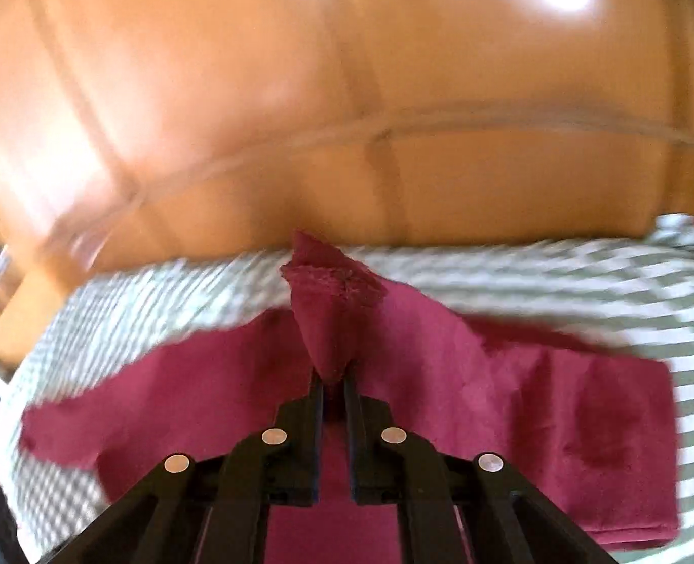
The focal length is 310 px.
- Estimate how far from the lens the surface at (430, 196) is.
(A) 33.4 cm
(B) 71.6 cm
- A
- Report the depth difference of the surface at (416, 247) with respect to the surface at (589, 314).
(A) 10.4 cm
(B) 17.6 cm
- B
- Which sits further from the lens, the surface at (237, 293) or the surface at (191, 436)?
(A) the surface at (191, 436)
(B) the surface at (237, 293)
- B
- Less than 30 cm from the camera: is that where the surface at (565, 386) is?
(A) Yes
(B) No
- A
- From the camera, how far is the surface at (451, 291)?
(A) 28.0 cm
(B) 49.9 cm
(C) 8.9 cm
(D) 15.8 cm
- A
- Distance between the surface at (451, 291) and the surface at (191, 436) please
(A) 3.5 cm
(B) 6.9 cm
(C) 27.3 cm
(D) 13.7 cm
- C
